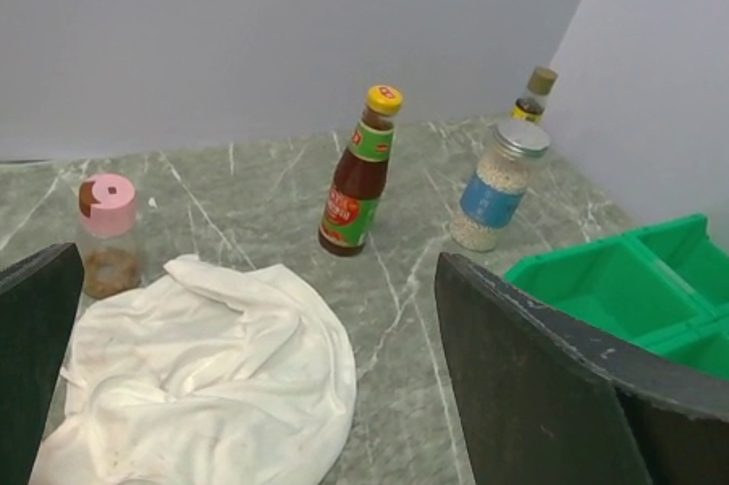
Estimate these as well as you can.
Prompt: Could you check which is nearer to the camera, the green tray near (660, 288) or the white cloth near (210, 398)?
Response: The white cloth

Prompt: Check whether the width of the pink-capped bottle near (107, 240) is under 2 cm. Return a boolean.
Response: False

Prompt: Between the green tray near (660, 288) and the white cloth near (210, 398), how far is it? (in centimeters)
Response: 45.1 cm

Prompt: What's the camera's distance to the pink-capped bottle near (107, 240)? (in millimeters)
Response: 549 mm

